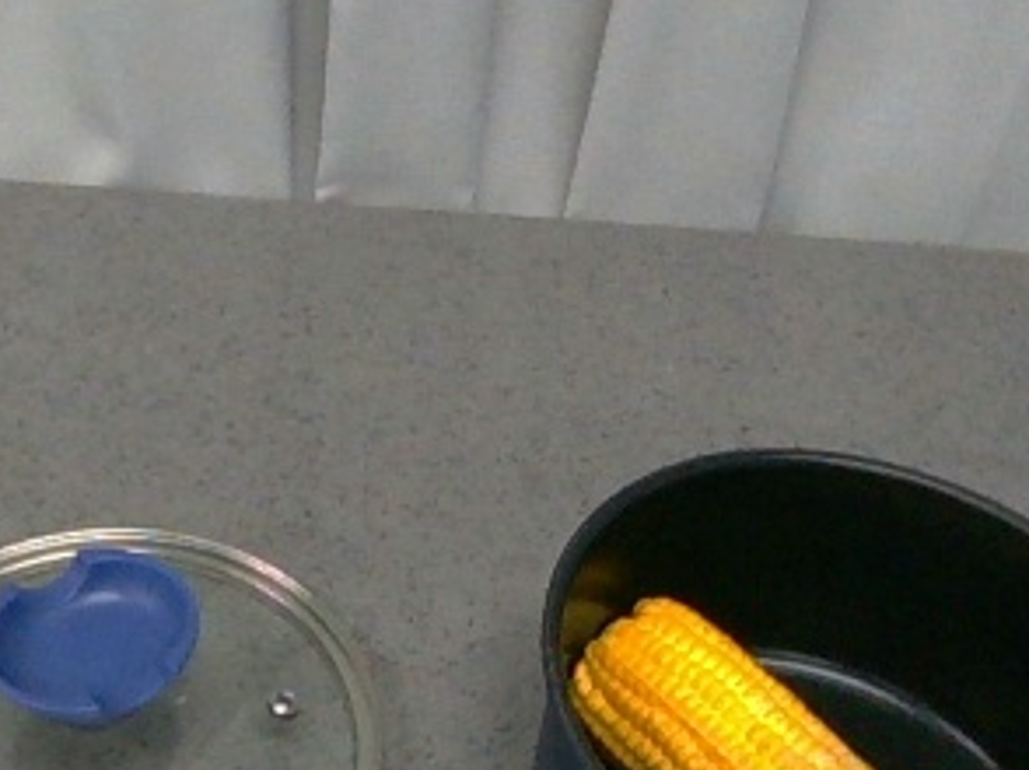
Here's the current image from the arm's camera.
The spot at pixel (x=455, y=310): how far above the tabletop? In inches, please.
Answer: 0.0 in
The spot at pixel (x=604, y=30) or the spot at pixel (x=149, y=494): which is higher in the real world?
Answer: the spot at pixel (x=604, y=30)
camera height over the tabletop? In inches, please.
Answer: 13.8 in
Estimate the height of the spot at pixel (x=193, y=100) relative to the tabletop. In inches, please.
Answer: 2.0 in
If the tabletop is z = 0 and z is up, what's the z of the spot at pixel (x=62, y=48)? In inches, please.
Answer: 2.7 in
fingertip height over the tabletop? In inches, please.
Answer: 10.9 in
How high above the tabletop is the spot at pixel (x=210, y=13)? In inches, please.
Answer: 3.8 in
